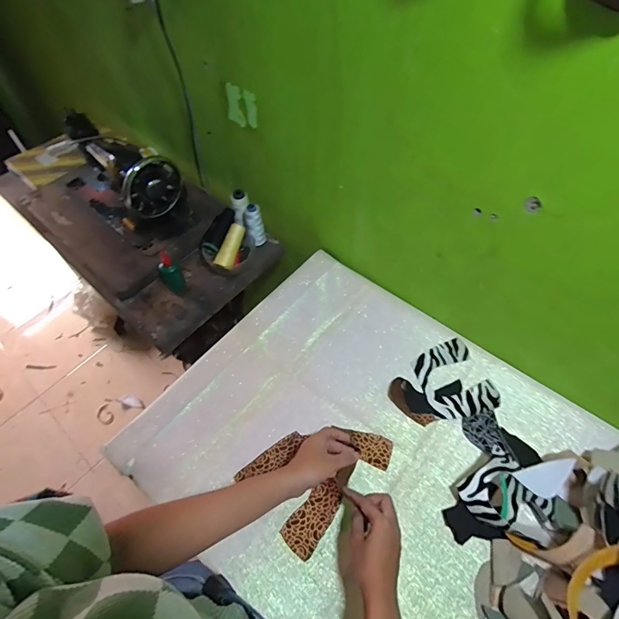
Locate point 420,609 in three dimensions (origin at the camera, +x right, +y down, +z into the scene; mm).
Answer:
(155, 423, 563)

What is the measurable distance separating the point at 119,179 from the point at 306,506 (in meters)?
0.73

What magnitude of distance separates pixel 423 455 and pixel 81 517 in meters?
0.53

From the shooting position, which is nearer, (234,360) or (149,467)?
(149,467)

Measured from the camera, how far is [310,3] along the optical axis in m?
0.53

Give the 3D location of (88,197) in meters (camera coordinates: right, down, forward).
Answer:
(-0.609, -0.308, 1.005)

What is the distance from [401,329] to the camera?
31.68 inches

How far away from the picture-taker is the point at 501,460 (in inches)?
24.33

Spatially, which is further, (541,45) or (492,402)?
(492,402)

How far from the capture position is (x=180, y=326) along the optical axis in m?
0.81

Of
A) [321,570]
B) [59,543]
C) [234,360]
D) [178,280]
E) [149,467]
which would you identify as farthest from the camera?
[178,280]

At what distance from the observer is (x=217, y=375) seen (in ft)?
2.41

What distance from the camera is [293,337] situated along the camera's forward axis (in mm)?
803

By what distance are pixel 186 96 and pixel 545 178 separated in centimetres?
73.4

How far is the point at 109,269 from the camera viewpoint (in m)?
0.92

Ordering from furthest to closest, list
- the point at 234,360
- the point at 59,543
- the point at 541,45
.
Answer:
the point at 234,360 → the point at 541,45 → the point at 59,543

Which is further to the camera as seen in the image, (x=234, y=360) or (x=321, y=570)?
(x=234, y=360)

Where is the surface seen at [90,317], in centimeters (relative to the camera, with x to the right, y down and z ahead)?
(-94.2, 3.3, 158.9)

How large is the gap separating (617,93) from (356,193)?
15.99 inches

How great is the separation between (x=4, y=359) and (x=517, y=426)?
1854 mm

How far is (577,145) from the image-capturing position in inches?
17.45

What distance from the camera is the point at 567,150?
453 millimetres

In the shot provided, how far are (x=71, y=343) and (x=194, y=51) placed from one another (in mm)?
1364
